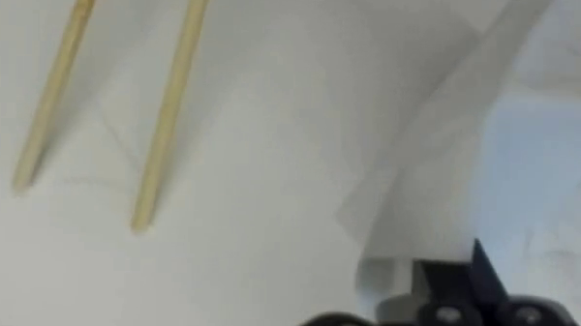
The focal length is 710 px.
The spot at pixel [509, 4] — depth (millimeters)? 208
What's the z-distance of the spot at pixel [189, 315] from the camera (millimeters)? 239
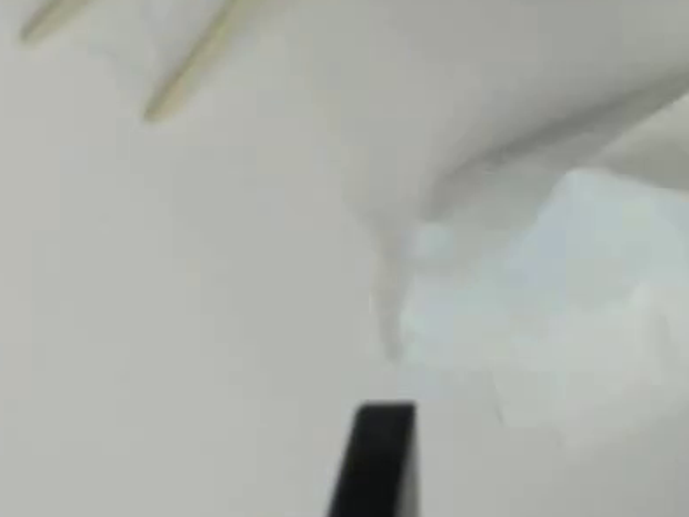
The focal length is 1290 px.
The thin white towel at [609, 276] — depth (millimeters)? 423
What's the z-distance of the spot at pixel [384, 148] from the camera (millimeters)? 411
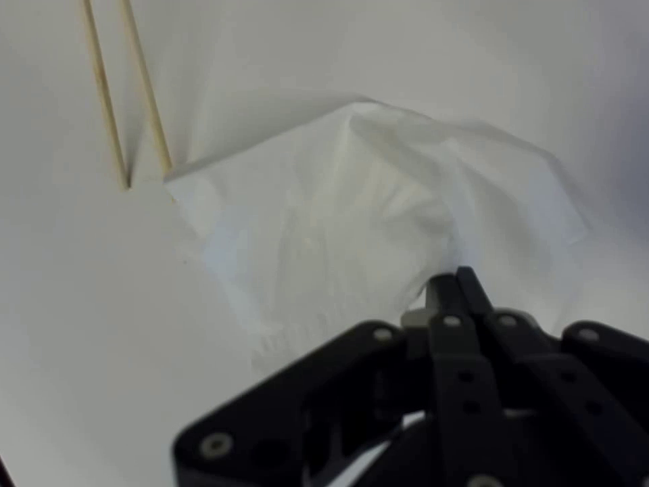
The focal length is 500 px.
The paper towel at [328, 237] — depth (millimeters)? 235
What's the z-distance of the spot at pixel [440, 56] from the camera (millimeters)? 200
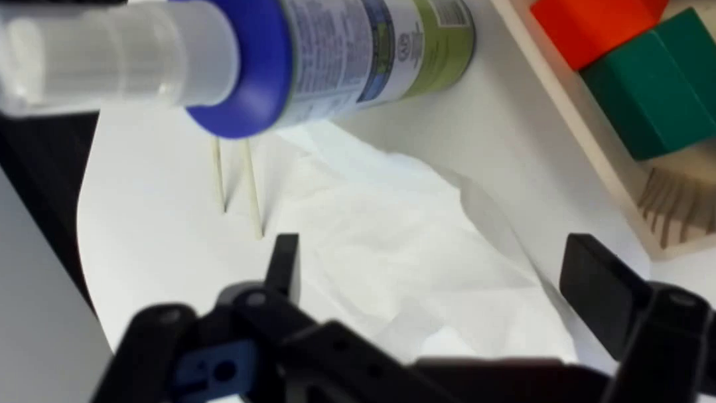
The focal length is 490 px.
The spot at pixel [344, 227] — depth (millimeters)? 313
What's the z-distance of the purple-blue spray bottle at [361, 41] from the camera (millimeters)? 154
